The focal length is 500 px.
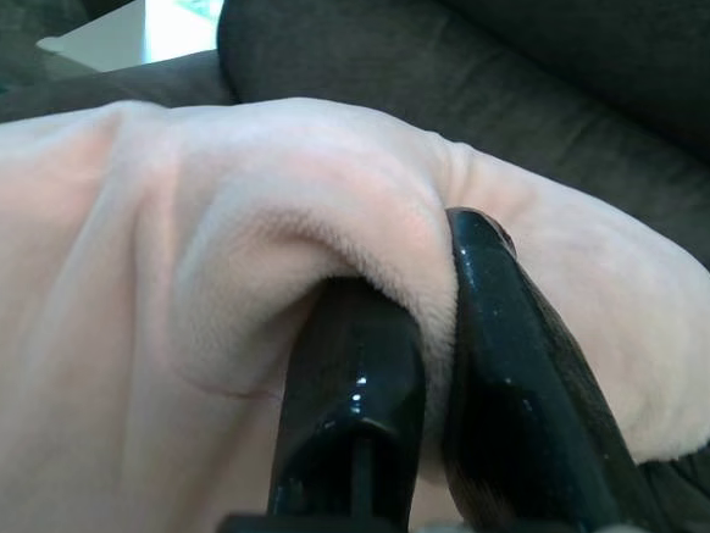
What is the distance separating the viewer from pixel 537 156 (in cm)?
42.8

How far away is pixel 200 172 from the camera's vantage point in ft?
0.25

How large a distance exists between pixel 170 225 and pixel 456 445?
5.3 centimetres

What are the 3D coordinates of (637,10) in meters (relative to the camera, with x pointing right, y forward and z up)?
(0.205, 0.356, 0.186)

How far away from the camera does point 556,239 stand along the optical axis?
10.3cm

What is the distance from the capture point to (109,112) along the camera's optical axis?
10.8cm

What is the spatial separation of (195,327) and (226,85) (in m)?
0.56

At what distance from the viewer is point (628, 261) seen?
93 mm

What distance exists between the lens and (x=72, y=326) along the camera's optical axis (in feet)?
0.28

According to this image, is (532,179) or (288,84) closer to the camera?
(532,179)

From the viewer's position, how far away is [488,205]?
11.9 cm

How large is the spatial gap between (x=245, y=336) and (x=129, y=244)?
0.106 ft

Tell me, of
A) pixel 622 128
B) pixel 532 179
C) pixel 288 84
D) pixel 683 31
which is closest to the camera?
pixel 532 179

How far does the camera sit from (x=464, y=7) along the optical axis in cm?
43.6

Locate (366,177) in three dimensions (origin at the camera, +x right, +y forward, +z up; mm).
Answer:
(2, 66, 12)

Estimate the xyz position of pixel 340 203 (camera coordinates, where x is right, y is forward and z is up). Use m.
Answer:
(-0.002, 0.061, 0.008)

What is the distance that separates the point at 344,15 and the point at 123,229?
1.495ft

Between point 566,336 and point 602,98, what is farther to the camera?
point 602,98

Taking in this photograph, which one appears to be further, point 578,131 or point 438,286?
point 578,131

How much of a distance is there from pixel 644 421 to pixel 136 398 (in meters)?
0.09

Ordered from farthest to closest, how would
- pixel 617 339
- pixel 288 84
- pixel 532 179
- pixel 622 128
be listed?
1. pixel 288 84
2. pixel 622 128
3. pixel 532 179
4. pixel 617 339

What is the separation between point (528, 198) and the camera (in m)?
0.12
